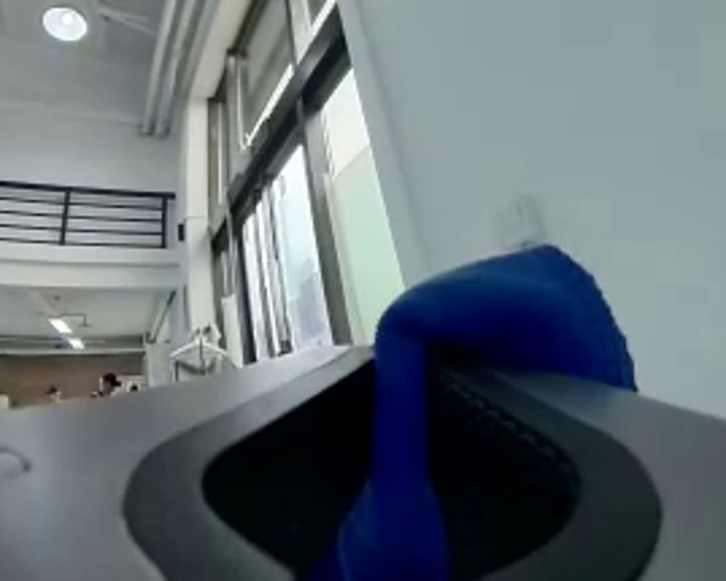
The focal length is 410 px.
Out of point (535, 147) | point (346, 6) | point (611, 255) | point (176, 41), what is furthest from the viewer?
point (176, 41)

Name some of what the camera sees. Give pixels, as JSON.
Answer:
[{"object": "blue cloth", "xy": [403, 479]}]

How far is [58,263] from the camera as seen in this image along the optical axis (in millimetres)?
4523

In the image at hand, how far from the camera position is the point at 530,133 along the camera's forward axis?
2.176ft

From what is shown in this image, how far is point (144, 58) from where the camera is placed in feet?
14.94

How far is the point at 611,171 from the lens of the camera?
54.9cm

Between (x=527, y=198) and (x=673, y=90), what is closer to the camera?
(x=673, y=90)

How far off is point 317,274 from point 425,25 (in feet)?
4.83

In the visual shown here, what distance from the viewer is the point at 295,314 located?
96.04 inches

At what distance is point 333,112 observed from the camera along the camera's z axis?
196.8 centimetres

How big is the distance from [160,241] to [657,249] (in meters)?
5.63

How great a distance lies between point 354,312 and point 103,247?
170.46 inches

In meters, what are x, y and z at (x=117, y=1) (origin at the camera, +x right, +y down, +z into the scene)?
(-3.025, -3.099, 3.637)

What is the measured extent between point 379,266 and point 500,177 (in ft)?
3.31

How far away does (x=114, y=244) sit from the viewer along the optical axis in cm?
492.4

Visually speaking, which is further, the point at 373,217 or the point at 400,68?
the point at 373,217

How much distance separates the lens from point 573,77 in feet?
1.84

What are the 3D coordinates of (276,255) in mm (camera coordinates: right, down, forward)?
(-559, -213, 2676)
